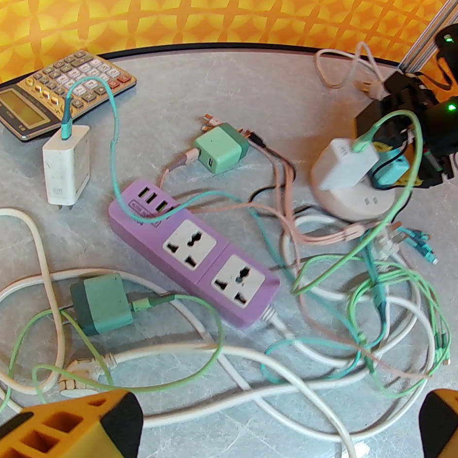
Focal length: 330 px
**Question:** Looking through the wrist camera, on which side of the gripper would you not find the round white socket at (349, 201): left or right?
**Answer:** Left

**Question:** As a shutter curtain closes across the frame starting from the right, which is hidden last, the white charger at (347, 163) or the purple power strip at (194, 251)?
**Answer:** The purple power strip

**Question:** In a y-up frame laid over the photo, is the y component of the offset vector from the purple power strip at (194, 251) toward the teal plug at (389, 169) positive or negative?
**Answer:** Positive

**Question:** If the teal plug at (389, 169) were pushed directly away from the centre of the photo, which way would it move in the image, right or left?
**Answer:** Right

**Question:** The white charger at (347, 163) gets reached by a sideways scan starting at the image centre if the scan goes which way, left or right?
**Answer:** Right

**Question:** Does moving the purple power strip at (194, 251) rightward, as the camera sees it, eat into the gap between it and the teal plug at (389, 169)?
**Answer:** Yes

